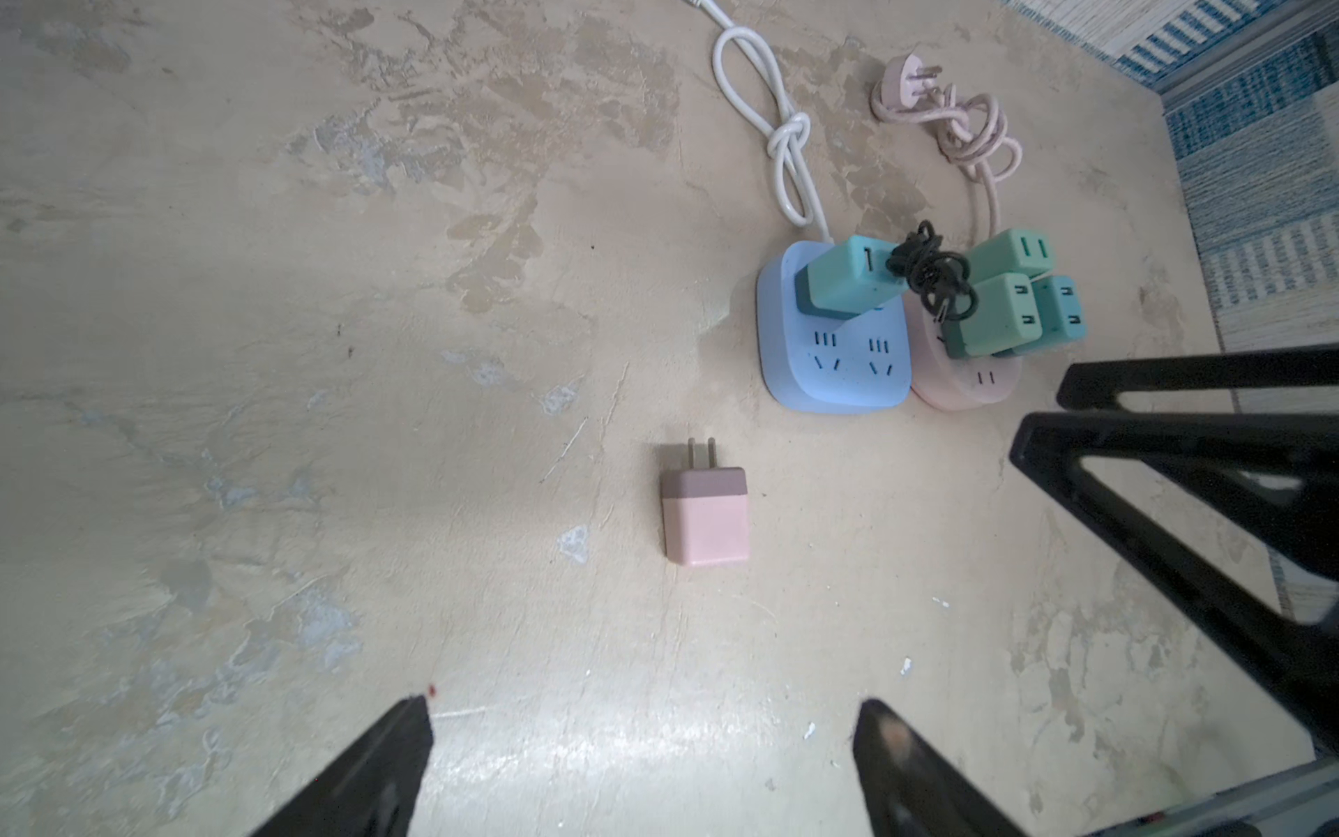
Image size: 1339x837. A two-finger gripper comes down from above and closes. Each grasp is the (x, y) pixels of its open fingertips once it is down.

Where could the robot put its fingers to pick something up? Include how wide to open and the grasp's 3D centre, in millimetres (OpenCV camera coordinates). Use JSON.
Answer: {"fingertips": [[686, 430], [690, 607]], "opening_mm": 88, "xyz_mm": [24, 56, 256]}

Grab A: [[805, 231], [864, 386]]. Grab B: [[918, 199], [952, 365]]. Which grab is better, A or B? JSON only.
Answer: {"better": "B", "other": "misses"}

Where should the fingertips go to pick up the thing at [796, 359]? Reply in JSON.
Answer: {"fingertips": [[884, 223], [942, 350]]}

